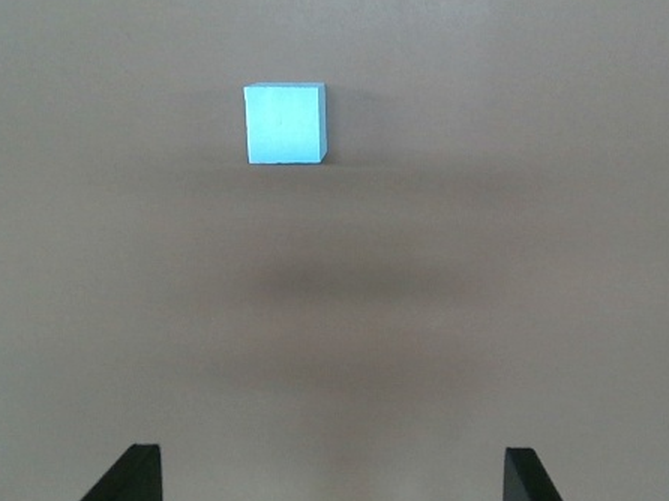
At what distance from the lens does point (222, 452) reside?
2.154 feet

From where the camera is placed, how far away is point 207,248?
0.575 m

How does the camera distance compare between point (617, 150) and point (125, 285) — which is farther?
point (125, 285)

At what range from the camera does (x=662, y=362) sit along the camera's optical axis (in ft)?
1.927

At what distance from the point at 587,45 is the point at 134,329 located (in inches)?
20.14

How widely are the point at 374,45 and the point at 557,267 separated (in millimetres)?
275

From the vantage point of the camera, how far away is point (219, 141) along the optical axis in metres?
0.539

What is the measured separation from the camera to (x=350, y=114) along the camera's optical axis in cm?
52.2

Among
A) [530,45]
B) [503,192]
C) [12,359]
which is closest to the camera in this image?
[530,45]

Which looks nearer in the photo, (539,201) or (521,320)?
(539,201)

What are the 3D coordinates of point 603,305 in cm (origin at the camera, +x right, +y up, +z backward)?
(27.1, -5.5, -56.9)

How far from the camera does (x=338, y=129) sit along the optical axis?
1.731 ft

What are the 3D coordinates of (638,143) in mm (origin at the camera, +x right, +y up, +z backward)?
(279, 98, -513)

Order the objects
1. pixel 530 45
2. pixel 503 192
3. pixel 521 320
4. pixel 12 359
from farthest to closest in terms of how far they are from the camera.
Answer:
pixel 12 359
pixel 521 320
pixel 503 192
pixel 530 45

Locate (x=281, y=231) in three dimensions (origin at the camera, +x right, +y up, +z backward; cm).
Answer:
(-5.0, 1.8, -56.4)

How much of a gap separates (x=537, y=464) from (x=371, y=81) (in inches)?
16.71

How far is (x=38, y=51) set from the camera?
521 millimetres

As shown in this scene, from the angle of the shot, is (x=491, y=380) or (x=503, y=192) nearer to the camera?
(x=503, y=192)

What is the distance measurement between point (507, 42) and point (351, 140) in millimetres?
161

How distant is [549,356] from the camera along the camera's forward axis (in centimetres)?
59.2

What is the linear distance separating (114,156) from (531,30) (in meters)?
0.392

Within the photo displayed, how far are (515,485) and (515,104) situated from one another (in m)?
0.434

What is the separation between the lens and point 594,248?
55.0 cm
